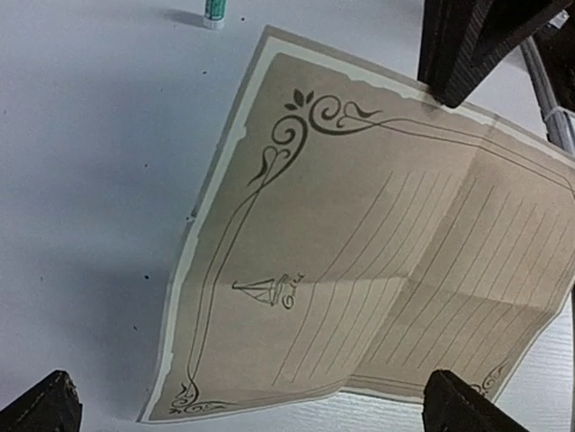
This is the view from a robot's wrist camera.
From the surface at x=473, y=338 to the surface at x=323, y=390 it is 0.096 meters.
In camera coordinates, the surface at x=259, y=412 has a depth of 0.233 meters.
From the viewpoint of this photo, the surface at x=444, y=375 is 0.092 meters away.
